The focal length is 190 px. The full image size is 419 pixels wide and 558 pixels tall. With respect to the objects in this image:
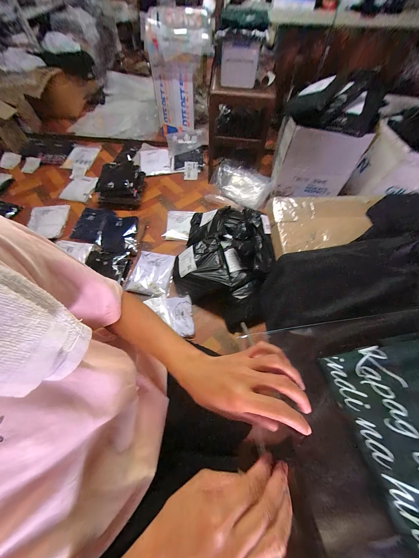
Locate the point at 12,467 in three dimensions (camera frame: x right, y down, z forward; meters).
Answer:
(-0.144, 0.138, 0.142)

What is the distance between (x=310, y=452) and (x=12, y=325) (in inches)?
12.41

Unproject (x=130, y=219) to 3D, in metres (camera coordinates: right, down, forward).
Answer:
(-0.524, -0.396, 1.285)

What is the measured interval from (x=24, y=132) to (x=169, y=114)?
1372 millimetres

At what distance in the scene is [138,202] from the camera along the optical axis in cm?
136.2

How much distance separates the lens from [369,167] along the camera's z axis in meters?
1.24

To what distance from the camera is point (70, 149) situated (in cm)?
190.0

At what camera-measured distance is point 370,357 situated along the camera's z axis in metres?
0.25

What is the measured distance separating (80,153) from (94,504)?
2419mm

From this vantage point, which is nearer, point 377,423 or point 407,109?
point 377,423

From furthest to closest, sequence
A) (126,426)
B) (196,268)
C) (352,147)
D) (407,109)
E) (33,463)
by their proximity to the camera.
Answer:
(407,109), (352,147), (196,268), (126,426), (33,463)

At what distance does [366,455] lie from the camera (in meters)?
0.21

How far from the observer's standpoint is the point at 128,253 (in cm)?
114.7

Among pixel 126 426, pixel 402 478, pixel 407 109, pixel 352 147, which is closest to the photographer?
pixel 402 478

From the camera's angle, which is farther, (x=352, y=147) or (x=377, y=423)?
(x=352, y=147)

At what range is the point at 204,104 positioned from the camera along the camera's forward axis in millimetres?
1898

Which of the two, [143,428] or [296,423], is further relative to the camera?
[143,428]

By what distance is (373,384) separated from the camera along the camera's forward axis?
0.769 ft

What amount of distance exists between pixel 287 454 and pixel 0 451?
264mm

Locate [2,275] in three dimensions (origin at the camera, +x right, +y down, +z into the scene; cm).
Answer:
(-15.5, -0.3, 14.6)

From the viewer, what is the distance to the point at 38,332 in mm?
144

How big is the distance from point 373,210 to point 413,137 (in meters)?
1.49

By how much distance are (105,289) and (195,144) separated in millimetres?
1999
